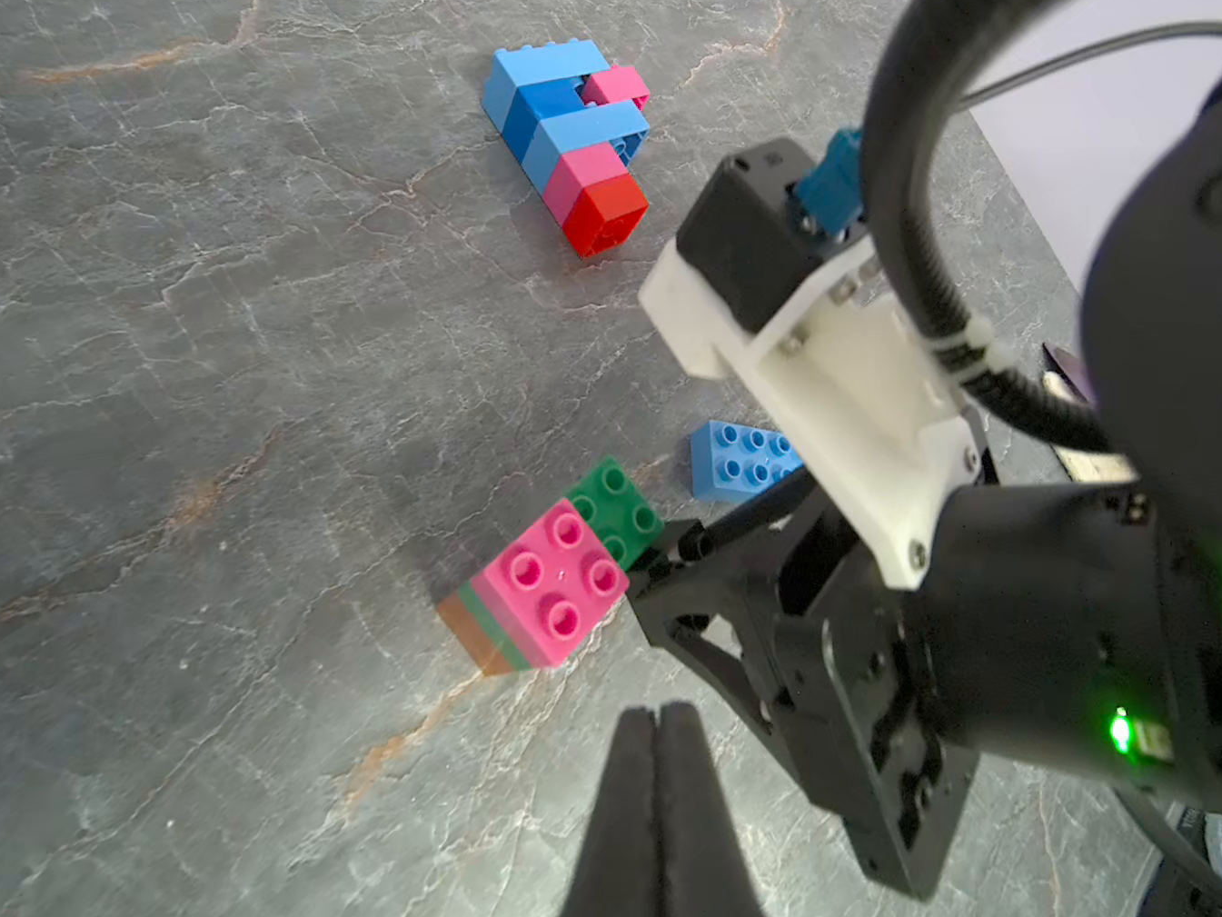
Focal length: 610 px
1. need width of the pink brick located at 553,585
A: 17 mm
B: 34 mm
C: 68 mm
B
